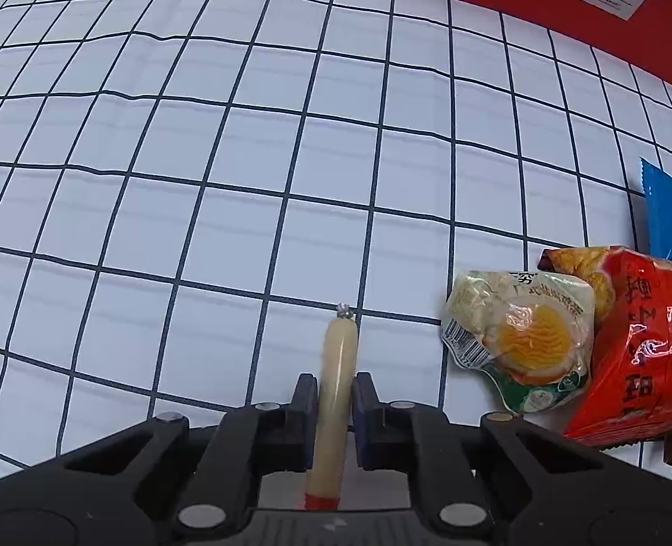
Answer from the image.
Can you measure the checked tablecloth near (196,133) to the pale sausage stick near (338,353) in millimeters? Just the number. 124
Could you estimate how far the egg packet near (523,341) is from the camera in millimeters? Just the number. 147
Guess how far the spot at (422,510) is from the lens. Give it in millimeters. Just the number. 61
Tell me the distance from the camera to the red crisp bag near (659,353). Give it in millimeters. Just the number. 124
